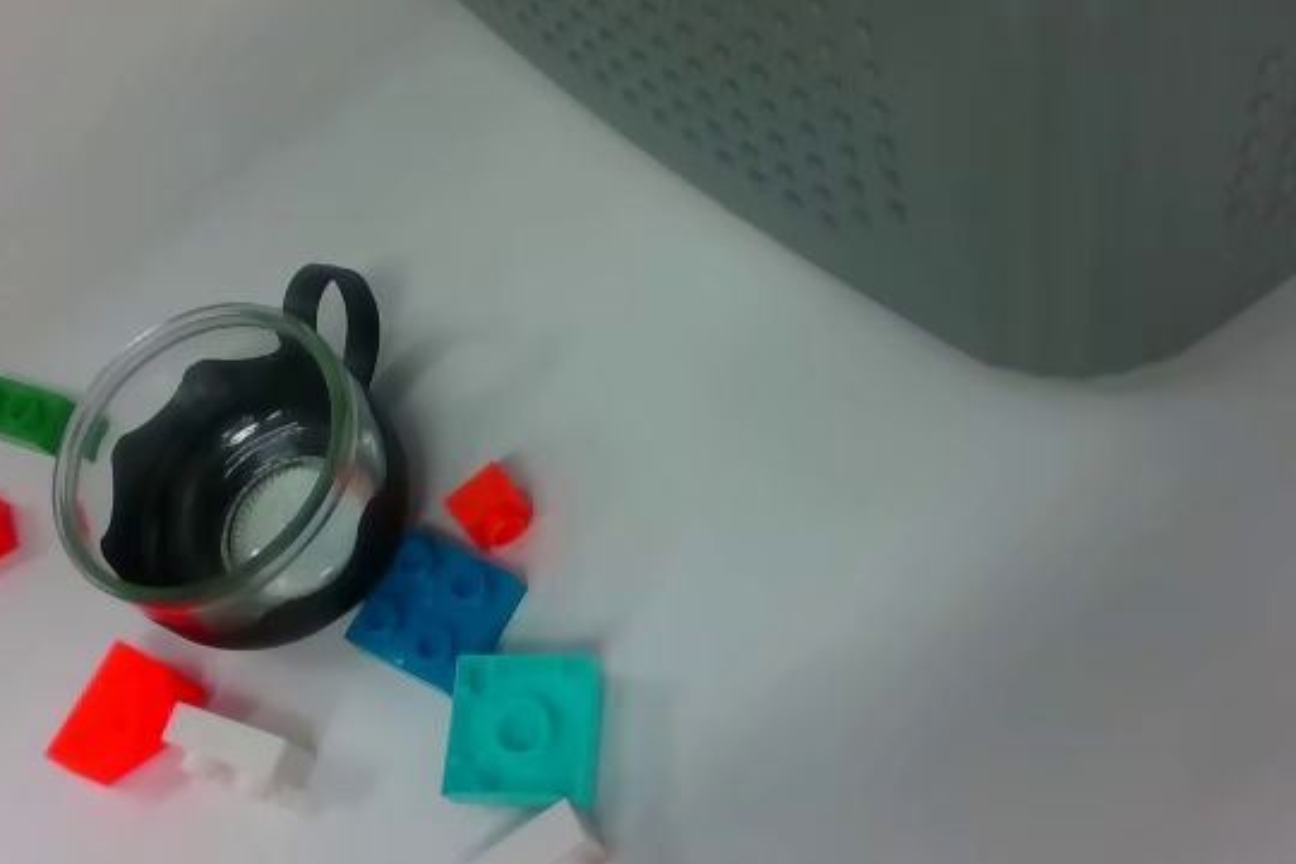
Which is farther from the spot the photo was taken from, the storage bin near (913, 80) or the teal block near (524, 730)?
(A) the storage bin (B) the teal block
B
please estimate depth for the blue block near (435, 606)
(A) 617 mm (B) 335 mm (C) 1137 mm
B
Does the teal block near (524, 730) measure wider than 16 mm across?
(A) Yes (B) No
A
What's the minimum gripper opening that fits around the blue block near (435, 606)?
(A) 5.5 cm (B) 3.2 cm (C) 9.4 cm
B
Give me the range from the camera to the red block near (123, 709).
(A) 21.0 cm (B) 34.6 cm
B
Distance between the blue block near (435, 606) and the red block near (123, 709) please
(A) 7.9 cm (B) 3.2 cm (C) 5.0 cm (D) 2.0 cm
A
